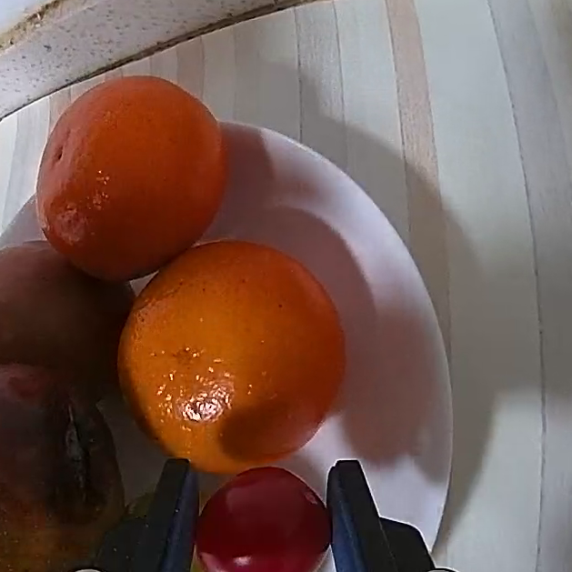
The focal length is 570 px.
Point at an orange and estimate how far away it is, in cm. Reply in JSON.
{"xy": [230, 357], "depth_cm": 13.5}
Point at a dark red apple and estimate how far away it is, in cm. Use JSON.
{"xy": [8, 485], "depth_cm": 11.7}
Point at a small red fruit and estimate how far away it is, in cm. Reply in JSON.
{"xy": [261, 538], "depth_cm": 10.6}
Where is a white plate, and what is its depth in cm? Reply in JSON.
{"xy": [286, 197], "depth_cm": 16.8}
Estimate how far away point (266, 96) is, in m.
0.207
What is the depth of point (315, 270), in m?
0.168
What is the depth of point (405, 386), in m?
0.145
